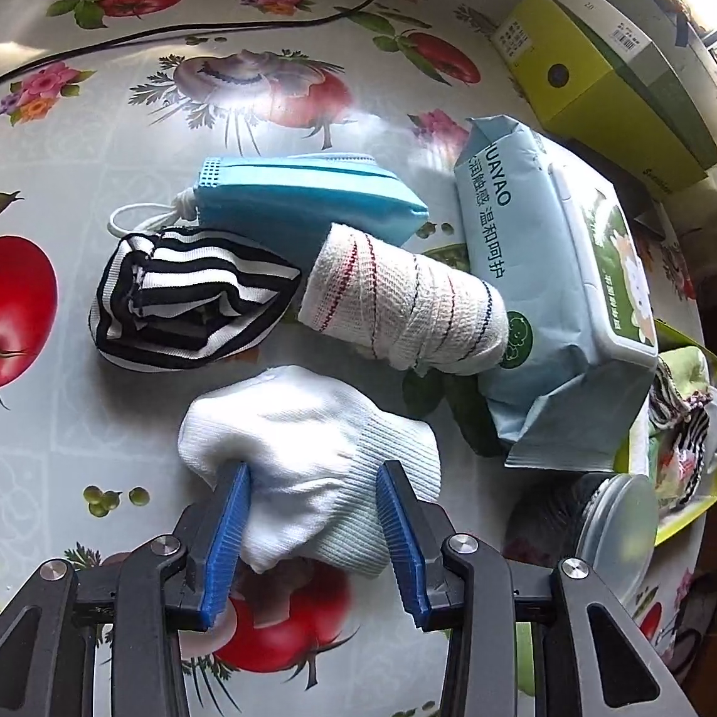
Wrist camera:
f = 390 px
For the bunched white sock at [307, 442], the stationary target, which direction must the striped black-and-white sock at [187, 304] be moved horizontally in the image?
right

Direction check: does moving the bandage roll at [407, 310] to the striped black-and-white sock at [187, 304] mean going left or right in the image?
left

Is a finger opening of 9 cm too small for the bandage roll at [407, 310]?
no

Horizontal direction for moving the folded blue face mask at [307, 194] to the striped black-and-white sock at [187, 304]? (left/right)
left

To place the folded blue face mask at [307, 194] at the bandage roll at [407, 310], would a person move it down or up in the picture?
down

